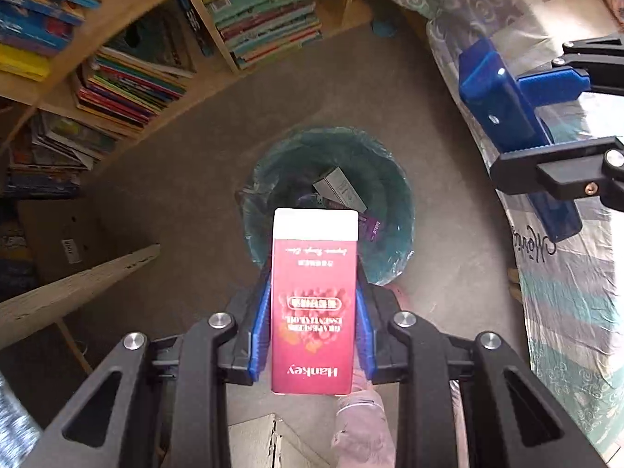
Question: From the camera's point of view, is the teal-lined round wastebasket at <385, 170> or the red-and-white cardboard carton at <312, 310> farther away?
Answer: the teal-lined round wastebasket

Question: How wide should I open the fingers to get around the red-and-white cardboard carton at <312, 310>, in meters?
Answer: 0.028 m

